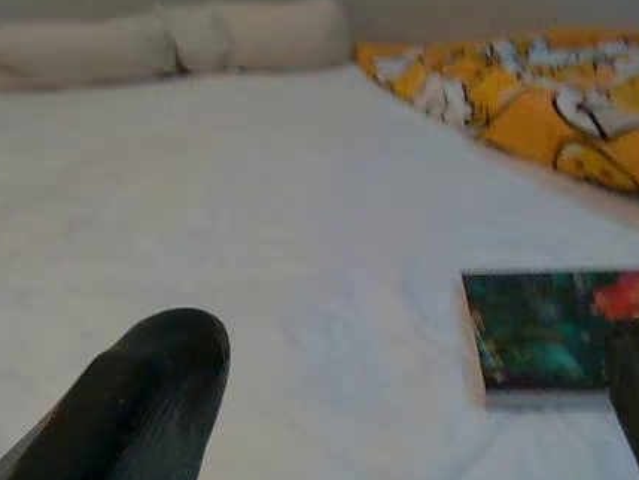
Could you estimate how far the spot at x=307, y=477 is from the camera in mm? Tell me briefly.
Maybe 313 millimeters.

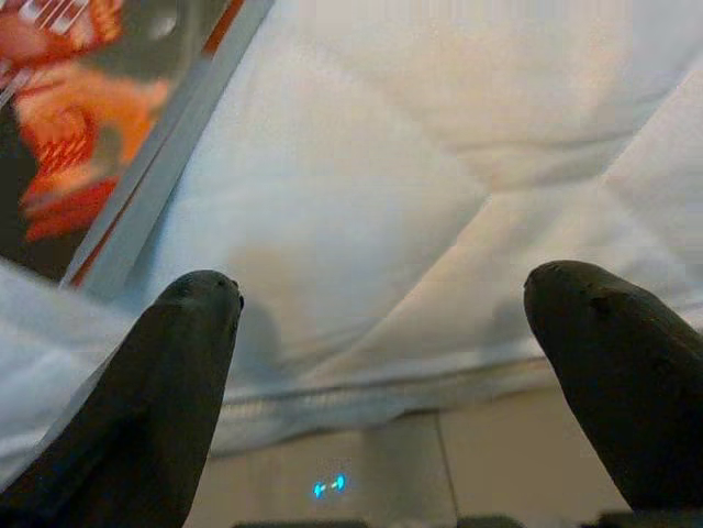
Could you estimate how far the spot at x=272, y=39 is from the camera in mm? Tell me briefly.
Maybe 135 millimeters.

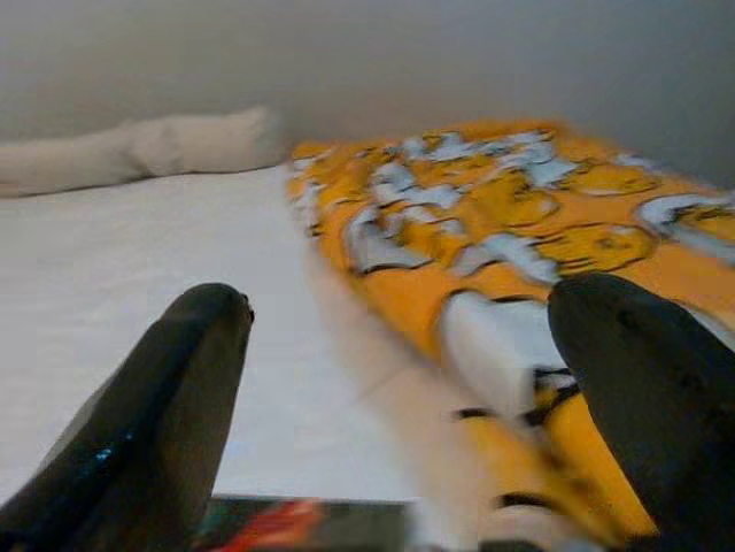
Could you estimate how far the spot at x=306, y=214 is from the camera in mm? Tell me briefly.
Maybe 678 millimeters.

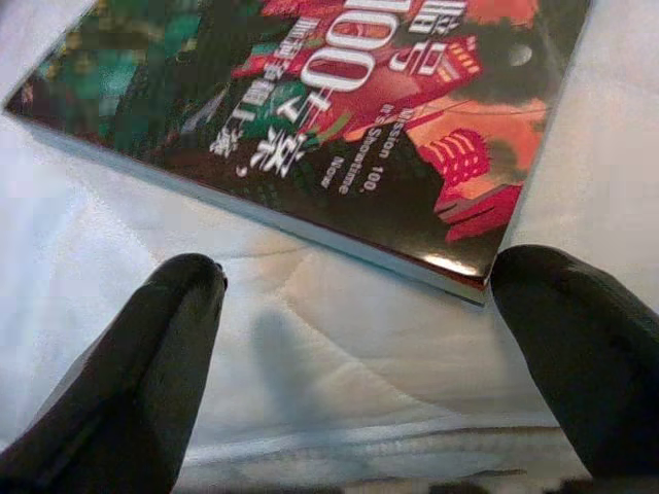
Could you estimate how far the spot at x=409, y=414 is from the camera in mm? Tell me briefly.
Maybe 125 millimeters.

